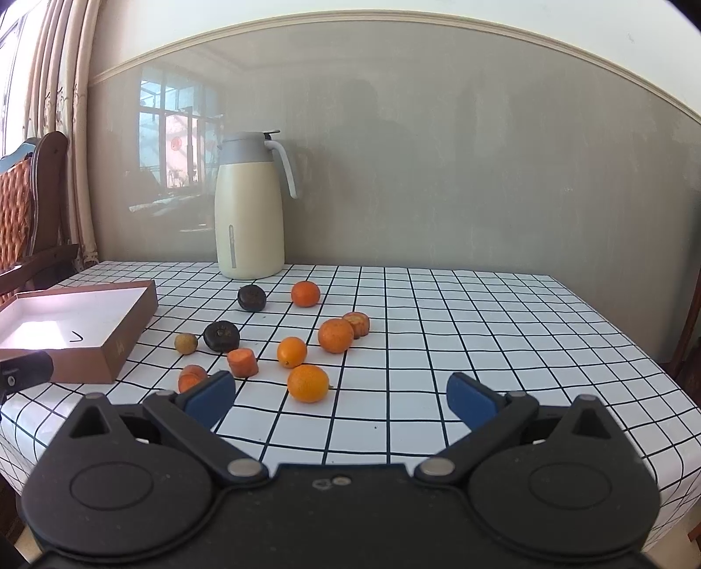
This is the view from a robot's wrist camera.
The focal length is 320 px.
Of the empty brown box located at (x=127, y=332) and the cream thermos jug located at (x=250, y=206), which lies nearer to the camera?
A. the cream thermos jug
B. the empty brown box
B
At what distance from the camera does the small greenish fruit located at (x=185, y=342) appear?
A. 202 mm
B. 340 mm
B
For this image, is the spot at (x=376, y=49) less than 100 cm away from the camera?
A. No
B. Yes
B
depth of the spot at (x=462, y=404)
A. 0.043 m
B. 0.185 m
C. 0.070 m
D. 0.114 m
D
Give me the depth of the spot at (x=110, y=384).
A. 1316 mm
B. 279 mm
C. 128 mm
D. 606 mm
B
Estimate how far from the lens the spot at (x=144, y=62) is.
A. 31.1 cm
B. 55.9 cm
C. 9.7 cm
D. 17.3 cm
B
